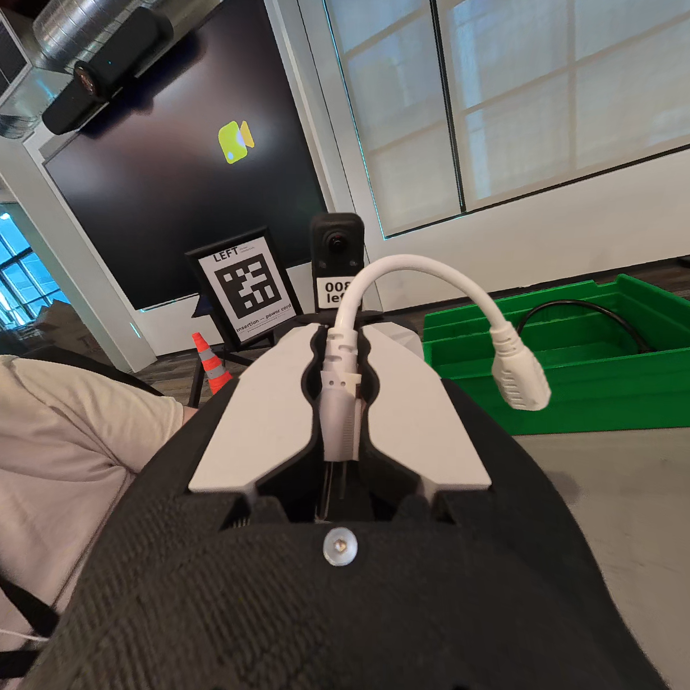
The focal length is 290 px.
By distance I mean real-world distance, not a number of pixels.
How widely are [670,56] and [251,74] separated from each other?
2.519m

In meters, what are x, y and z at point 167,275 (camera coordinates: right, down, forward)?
(-1.101, -0.429, 1.794)

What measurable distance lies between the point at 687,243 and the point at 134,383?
10.792 feet

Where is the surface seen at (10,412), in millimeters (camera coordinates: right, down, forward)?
(-339, 68, 294)

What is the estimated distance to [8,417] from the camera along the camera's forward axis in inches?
11.46

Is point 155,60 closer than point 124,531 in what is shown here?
No

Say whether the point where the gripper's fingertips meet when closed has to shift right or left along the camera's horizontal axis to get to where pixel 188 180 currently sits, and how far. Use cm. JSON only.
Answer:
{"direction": "left", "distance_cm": 77.9}

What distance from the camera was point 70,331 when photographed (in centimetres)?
407.5

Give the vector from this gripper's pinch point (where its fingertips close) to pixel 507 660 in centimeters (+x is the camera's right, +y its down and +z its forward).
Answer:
(2.3, 4.9, -10.7)

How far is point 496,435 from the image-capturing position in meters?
0.076

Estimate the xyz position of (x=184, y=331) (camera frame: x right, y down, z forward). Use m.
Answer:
(-2.191, -0.184, 3.944)

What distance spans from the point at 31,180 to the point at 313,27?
11.642ft

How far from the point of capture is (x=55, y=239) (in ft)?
11.495

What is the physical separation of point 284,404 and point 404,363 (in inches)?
1.73

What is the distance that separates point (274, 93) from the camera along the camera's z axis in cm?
114.8

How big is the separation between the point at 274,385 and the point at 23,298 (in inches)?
255.95

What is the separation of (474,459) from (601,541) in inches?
10.93

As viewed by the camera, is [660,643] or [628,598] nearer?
[660,643]

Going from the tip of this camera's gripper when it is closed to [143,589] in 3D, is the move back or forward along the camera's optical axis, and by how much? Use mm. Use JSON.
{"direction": "back", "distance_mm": 100}

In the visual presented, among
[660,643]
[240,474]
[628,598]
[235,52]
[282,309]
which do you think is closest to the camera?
[240,474]

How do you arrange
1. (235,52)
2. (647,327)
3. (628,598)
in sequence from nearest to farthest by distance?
1. (628,598)
2. (647,327)
3. (235,52)

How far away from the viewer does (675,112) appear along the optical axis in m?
1.849

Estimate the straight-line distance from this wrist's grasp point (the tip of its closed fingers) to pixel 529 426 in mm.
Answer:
308

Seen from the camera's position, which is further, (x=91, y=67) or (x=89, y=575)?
(x=91, y=67)

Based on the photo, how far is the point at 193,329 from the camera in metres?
3.862

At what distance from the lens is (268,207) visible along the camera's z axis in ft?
4.503

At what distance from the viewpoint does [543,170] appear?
2.172 meters
